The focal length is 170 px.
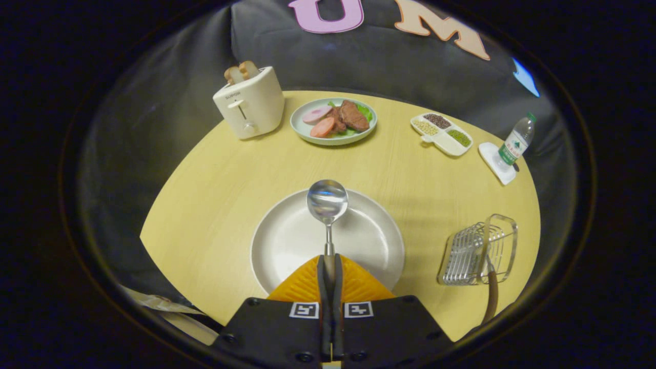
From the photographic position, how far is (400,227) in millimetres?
241

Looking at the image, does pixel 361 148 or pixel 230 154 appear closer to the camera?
pixel 361 148

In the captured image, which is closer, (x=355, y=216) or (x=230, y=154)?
(x=355, y=216)

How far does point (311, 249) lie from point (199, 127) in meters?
0.942

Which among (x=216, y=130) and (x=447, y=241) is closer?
(x=447, y=241)

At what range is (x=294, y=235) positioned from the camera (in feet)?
0.793

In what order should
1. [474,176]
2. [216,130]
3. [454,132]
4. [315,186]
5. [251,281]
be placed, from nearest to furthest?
[315,186], [251,281], [474,176], [454,132], [216,130]

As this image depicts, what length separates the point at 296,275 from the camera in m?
0.105

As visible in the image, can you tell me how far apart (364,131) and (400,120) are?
136 mm

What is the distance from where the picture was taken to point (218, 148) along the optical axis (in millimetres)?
402

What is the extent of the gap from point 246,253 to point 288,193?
5.70 inches

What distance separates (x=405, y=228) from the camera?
0.239 meters

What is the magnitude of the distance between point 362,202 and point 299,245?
0.121 meters

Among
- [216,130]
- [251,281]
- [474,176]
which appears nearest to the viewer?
[251,281]

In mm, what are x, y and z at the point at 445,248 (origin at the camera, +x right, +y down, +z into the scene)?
(183, 106, 209)

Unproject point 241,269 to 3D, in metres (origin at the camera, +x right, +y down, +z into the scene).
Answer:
(-0.151, 0.151, 0.222)

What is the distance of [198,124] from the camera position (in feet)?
2.030

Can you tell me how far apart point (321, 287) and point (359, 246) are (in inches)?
5.70

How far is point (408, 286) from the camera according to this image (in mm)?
189

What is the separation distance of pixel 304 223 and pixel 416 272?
0.638ft

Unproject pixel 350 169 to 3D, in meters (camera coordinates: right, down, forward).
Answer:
(0.036, -0.046, 0.312)

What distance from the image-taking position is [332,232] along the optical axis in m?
0.243

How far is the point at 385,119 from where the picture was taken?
39.4cm
